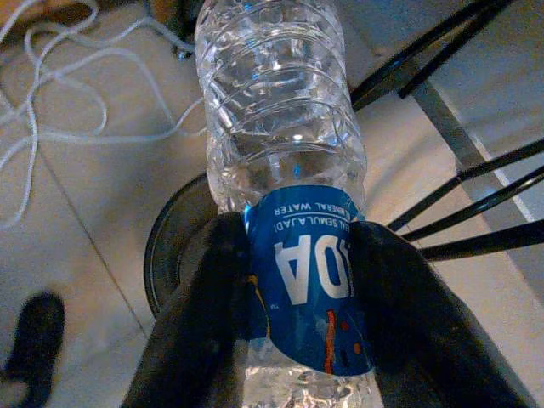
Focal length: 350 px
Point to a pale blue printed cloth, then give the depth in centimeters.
Pale blue printed cloth not visible
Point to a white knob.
Not visible
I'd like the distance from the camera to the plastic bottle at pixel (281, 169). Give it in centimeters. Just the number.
10.6
